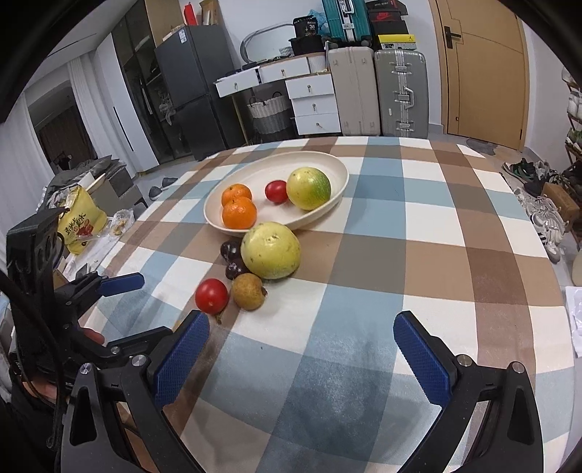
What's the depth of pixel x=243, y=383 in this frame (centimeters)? 13.9
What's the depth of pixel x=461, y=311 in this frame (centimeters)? 13.9
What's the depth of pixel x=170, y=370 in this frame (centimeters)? 6.6
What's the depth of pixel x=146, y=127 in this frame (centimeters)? 204.6
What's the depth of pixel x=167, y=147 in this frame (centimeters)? 227.8
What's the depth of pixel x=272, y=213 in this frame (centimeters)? 27.1
